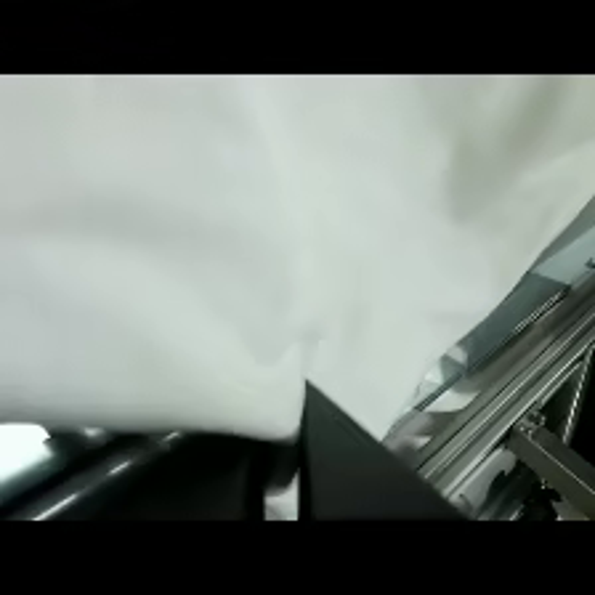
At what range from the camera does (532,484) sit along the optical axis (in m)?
0.52

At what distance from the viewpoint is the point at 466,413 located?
0.40 m

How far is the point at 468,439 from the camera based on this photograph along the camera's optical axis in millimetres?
383

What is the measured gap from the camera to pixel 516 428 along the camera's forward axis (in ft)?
1.33

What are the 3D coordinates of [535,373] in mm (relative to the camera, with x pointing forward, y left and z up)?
(438, -177, -45)

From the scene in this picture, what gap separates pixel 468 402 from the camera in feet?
1.30

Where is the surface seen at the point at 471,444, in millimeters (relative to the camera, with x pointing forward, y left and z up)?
(380, -116, -82)

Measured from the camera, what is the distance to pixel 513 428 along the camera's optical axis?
0.41 m

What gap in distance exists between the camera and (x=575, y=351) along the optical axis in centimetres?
46.4

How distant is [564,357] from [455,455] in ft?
0.47

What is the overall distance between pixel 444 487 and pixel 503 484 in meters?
0.17

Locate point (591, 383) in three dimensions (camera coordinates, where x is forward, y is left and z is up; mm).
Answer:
(515, -253, -62)

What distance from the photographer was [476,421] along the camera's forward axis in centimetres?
39.4

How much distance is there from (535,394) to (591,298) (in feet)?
0.40

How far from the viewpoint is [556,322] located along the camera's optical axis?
471 millimetres
